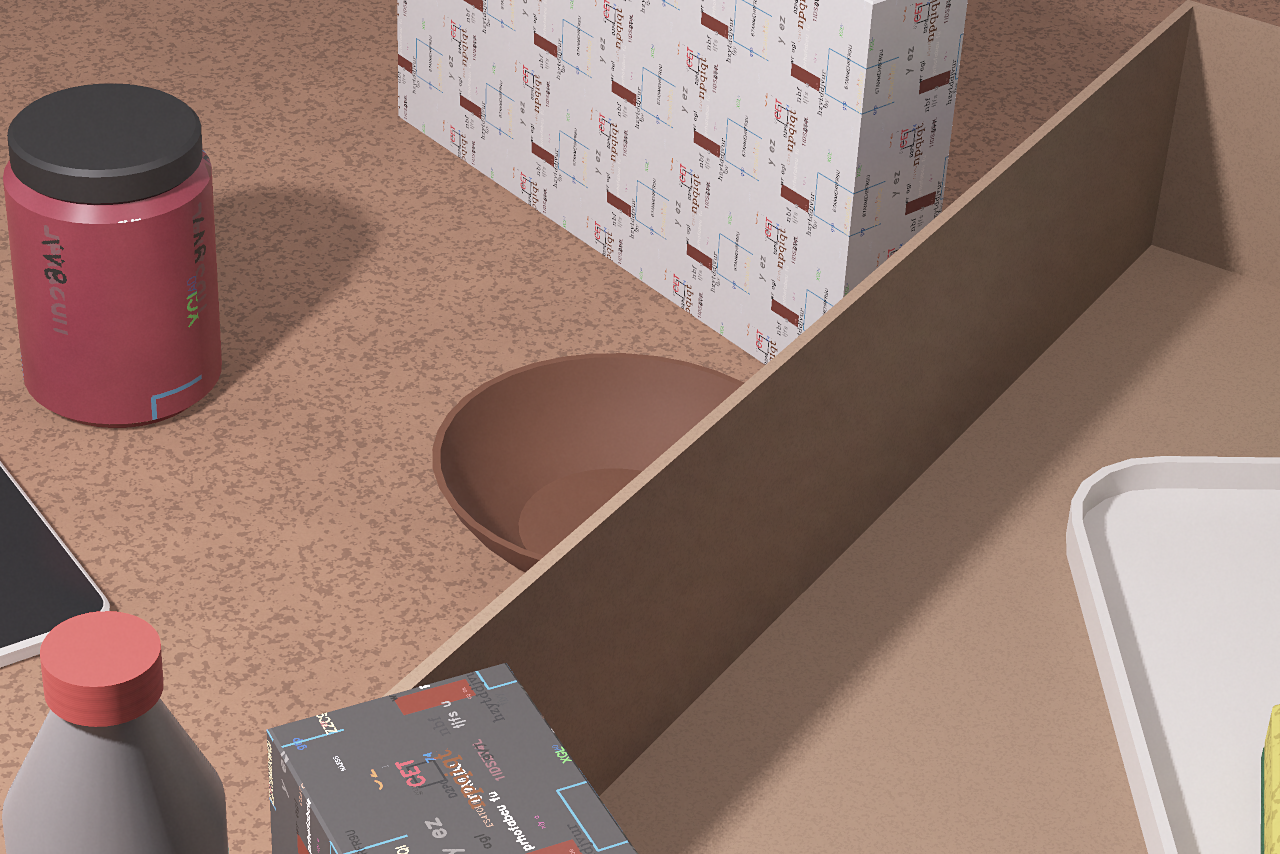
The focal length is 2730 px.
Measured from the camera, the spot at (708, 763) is 92 cm away.
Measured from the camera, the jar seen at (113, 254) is 102 cm away.
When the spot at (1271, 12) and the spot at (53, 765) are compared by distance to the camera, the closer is the spot at (53, 765).
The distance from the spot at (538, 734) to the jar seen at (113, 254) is 46 cm.
